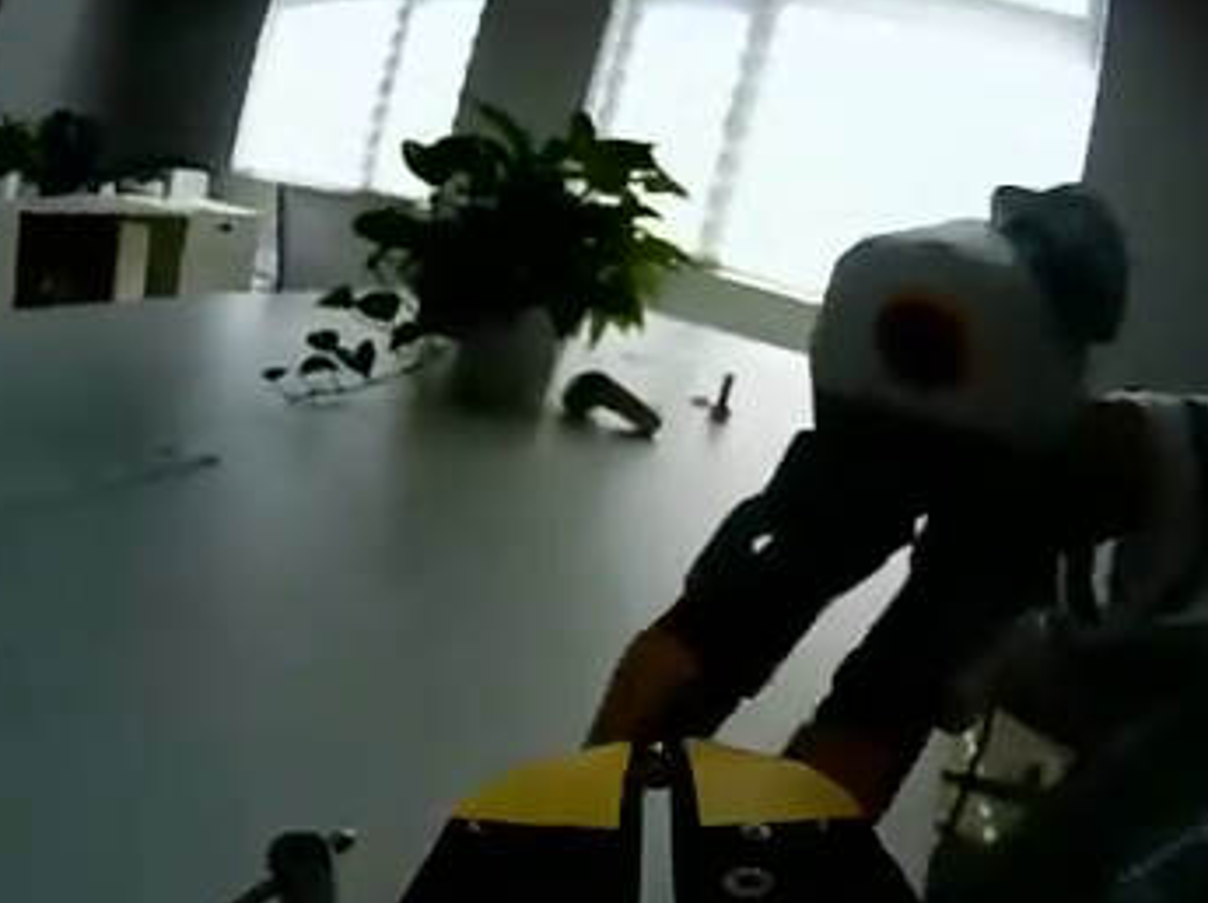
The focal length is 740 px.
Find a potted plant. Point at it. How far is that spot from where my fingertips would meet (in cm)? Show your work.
Where the fingertips would meet: at (664, 768), depth ≈ 11.6 cm
Potted plant: at (526, 250), depth ≈ 82.8 cm
Forward = object depth - fingertip depth = 82.8 - 11.6 = 71.2 cm
Right of the fingertips ≈ -13.7 cm
Down from the fingertips ≈ -25.5 cm
Straight-line distance = √(forward² + right² + down²) = √(71.2² + (-13.7)² + (-25.5)²) = 76.9 cm
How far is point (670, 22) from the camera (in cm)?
247.8
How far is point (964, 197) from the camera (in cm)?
215.5
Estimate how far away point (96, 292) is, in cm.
296.7
